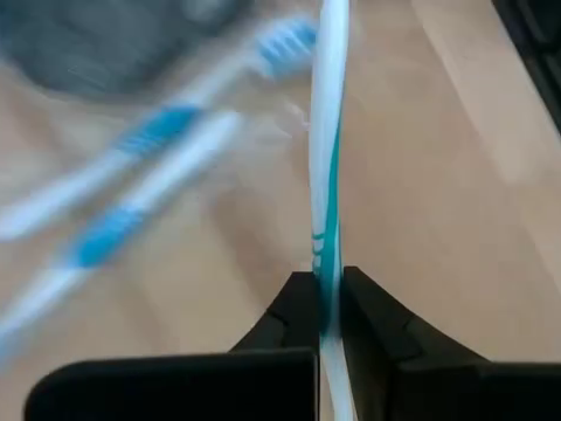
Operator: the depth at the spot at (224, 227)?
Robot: Estimated at 0.173 meters.
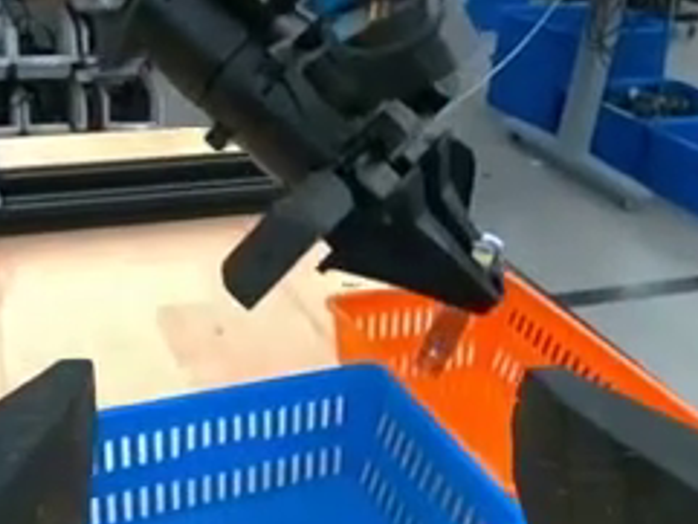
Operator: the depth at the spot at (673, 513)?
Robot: Estimated at 0.079 meters.
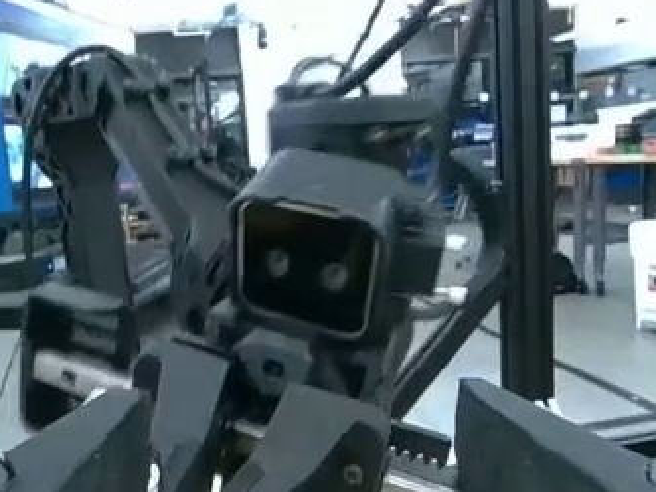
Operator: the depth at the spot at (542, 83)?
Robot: Estimated at 0.554 meters.
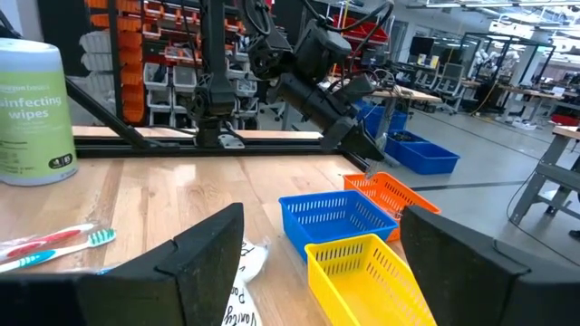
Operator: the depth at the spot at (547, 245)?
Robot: Estimated at 2.177 meters.
